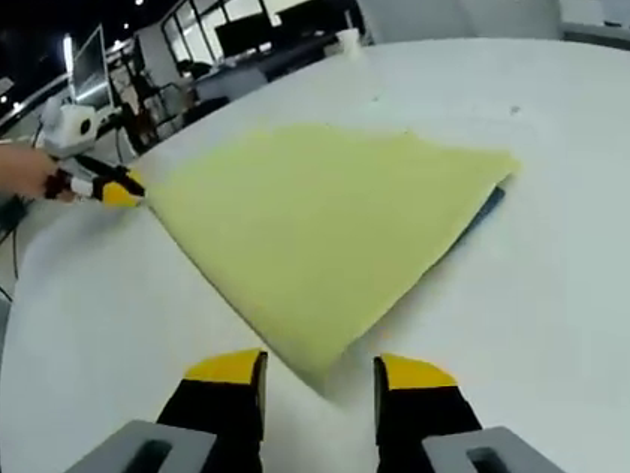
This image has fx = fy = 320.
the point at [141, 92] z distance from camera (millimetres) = 2547
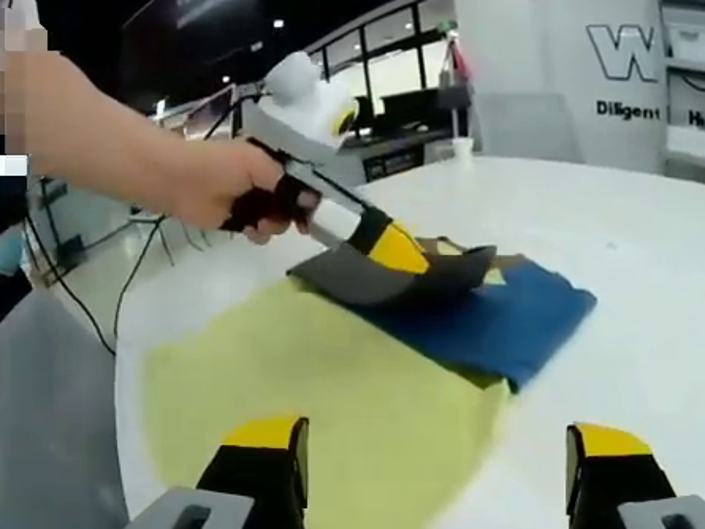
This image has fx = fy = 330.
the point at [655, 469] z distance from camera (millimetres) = 47
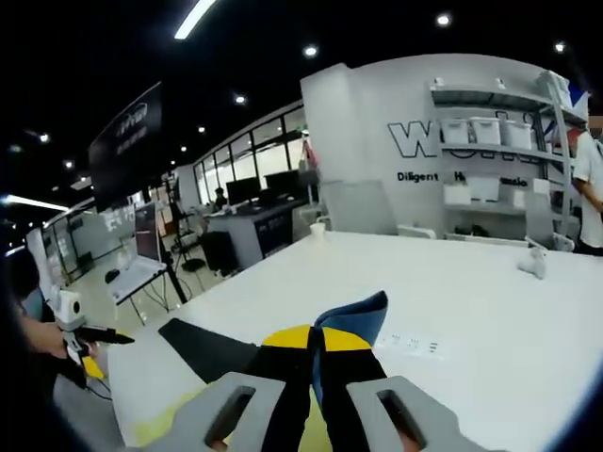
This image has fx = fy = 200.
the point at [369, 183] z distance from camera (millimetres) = 1240
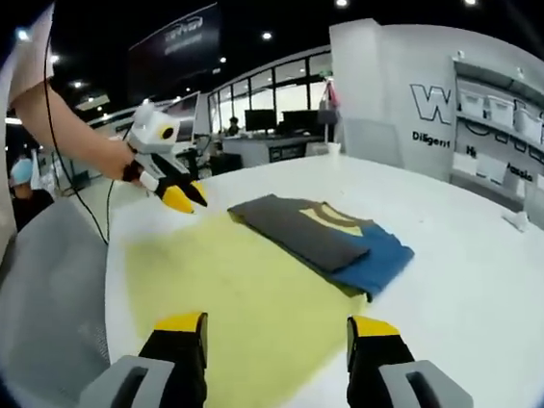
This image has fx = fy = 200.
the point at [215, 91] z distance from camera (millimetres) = 5678
